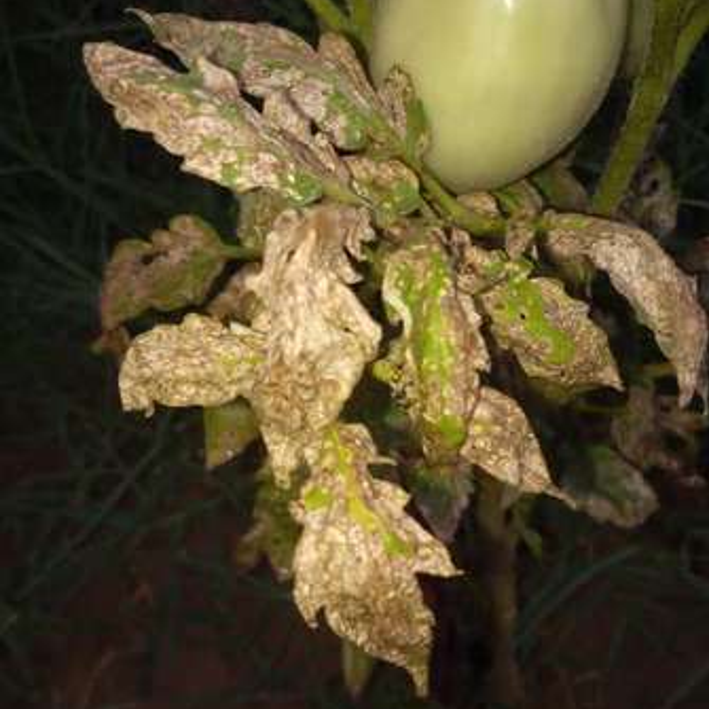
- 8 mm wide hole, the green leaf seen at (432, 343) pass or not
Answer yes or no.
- no
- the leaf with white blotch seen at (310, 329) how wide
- about 27 mm
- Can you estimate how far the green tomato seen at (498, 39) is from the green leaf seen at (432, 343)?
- about 68 mm
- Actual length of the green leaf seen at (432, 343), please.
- about 49 mm
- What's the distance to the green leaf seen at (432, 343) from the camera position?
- about 493 mm
